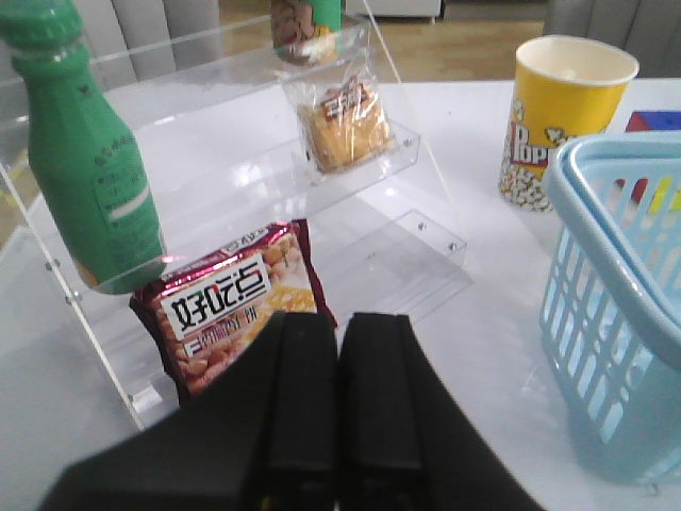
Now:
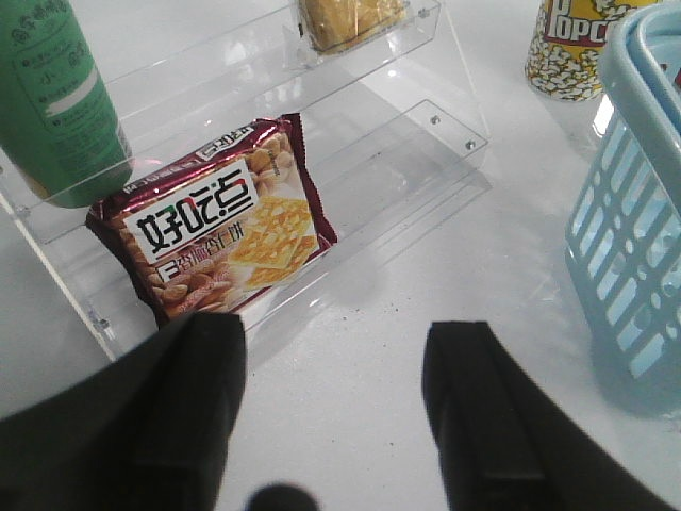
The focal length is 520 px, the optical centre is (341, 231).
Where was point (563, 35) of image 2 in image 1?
[525, 159]
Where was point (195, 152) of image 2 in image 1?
[220, 249]
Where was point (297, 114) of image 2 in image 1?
[304, 220]
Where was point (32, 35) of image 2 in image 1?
[108, 161]
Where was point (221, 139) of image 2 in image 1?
[242, 238]
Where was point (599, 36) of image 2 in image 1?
hidden
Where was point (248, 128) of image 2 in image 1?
[264, 229]
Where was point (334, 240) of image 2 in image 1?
[334, 325]
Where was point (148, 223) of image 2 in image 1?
[180, 304]
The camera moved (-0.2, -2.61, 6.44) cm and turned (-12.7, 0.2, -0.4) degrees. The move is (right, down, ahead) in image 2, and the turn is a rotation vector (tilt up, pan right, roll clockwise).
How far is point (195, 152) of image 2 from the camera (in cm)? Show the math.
In image 1: (220, 249)
Lens distortion: small
With the camera's turn undone = (220, 249) rotated by (12.7, -0.2, 0.4) degrees = (216, 132)
Shift in x = 216 - 195 = 21 px
Pixels from centre = 216 - 341 = -125 px
Depth = (focal length * move right - pixels from centre * move ahead) / shift = (520 * (-0.2) - (-125) * 6.44) / 21 = (-104 - (-805)) / 21 = 701 / 21 = 33.4 cm
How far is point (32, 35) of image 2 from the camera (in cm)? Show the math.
In image 1: (108, 161)
Lens distortion: small
With the camera's turn undone = (108, 161) rotated by (12.7, -0.2, 0.4) degrees = (93, 36)
Shift in x = 93 - 32 = 61 px
Pixels from centre = 93 - 341 = -248 px
Depth = (focal length * move right - pixels from centre * move ahead) / shift = (520 * (-0.2) - (-248) * 6.44) / 61 = (-104 - (-1597.12)) / 61 = 1493.12 / 61 = 24.5 cm
